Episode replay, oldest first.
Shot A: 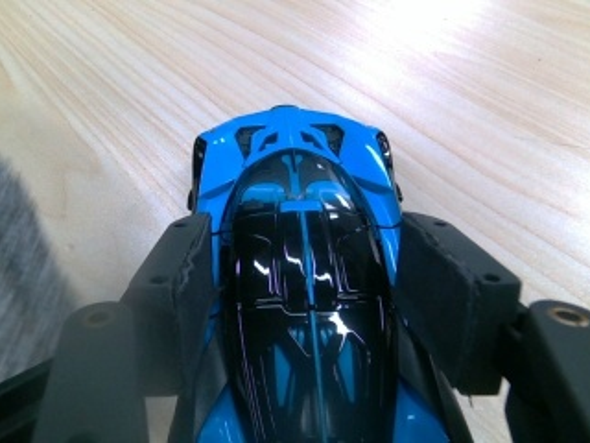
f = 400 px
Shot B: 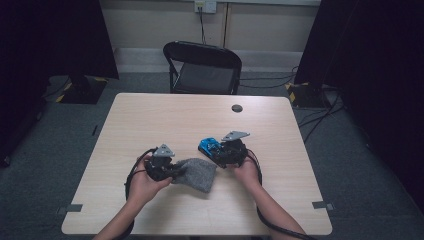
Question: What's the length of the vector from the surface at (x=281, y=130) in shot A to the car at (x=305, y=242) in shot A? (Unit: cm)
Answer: approximately 5.7 centimetres

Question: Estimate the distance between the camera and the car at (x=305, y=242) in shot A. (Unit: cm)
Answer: approximately 10.1 centimetres

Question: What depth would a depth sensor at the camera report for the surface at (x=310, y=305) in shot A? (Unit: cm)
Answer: approximately 9.4 centimetres

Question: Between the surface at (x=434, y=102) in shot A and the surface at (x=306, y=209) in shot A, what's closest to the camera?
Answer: the surface at (x=306, y=209) in shot A

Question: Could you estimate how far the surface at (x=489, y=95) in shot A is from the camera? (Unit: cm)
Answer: approximately 18.9 centimetres

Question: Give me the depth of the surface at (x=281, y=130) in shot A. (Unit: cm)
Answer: approximately 14.3 centimetres

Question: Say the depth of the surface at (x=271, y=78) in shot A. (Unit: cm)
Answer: approximately 19.2 centimetres

